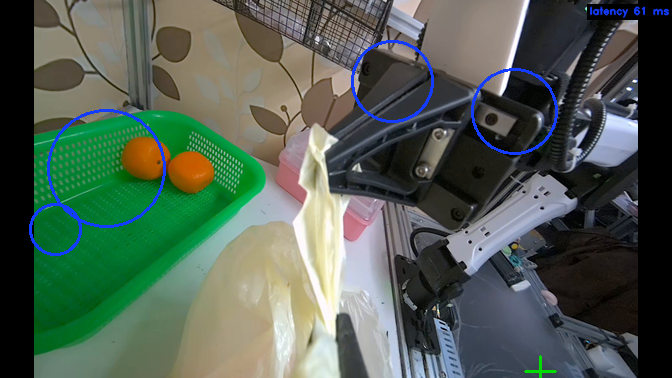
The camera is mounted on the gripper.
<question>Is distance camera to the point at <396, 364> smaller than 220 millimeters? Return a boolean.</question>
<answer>False</answer>
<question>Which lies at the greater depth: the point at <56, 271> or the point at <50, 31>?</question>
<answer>The point at <50, 31></answer>
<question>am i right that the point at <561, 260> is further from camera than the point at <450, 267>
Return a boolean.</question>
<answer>True</answer>
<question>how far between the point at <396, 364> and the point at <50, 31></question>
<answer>Around 792 millimeters</answer>
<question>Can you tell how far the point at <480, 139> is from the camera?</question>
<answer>Around 136 millimeters</answer>
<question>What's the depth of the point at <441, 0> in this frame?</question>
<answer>Around 131 millimeters</answer>
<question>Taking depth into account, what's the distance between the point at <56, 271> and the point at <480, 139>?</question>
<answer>Around 503 millimeters</answer>
